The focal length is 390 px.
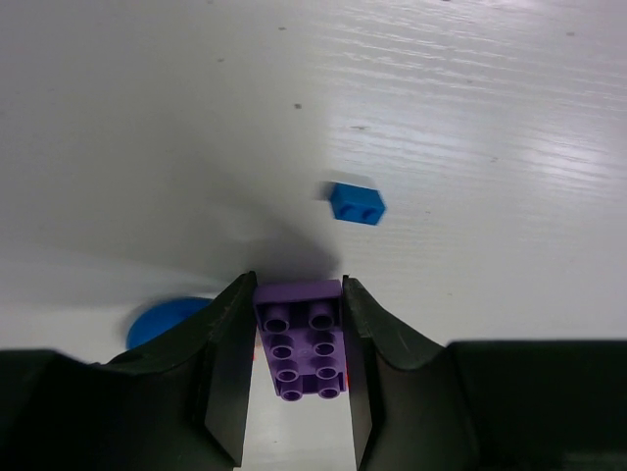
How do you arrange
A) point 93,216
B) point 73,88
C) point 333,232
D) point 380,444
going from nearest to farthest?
point 380,444
point 73,88
point 93,216
point 333,232

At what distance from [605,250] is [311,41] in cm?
17.1

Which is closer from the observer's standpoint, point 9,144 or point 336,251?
point 9,144

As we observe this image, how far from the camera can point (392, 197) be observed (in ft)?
0.436

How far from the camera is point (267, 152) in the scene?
112 mm

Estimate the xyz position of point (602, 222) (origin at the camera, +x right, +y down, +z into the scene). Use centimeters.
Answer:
(12.2, -0.6, 16.3)

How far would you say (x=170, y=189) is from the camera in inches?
4.55

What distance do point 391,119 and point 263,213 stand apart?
5.0 cm

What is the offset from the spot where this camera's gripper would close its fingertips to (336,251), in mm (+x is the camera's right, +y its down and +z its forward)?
(14, -13, -2)

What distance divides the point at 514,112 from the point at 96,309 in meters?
0.163

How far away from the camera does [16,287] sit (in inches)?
5.20

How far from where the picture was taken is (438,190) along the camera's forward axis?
134 mm

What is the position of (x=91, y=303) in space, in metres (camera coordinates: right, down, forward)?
(-0.086, 0.026, 0.145)

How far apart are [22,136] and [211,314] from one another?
2.60 inches

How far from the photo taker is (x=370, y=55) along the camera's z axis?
97mm

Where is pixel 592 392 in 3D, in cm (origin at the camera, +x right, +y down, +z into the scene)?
(2.3, 1.3, 3.1)

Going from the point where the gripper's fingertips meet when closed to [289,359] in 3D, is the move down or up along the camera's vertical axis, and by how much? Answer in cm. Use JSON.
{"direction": "down", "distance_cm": 3.0}

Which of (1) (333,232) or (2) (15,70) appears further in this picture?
(1) (333,232)

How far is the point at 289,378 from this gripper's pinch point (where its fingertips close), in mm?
40

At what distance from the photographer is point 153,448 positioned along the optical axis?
0.193 ft

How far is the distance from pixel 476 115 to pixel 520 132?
1.9 cm

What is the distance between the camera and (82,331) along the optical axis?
155 millimetres

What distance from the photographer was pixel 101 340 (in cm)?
16.1

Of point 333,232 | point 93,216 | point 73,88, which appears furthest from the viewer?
point 333,232

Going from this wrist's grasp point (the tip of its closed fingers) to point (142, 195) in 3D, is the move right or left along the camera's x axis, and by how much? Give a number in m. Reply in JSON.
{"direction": "left", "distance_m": 0.046}

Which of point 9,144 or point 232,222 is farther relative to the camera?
point 232,222

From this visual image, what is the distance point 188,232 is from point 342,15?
0.263ft
